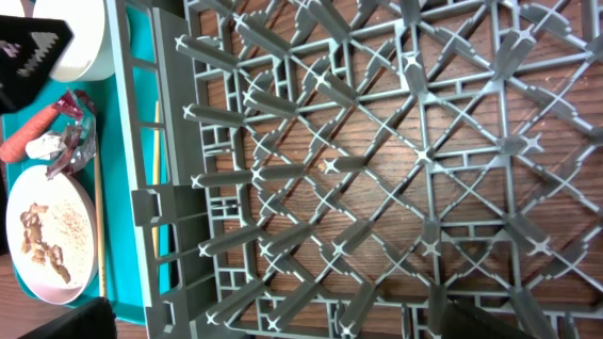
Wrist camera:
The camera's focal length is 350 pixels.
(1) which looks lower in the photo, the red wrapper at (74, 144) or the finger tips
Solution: the finger tips
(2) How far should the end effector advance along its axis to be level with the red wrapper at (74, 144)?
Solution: around 31.8 cm
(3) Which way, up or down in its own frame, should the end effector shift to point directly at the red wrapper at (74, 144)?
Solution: down
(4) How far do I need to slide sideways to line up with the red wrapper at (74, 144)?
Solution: left 24.4 cm
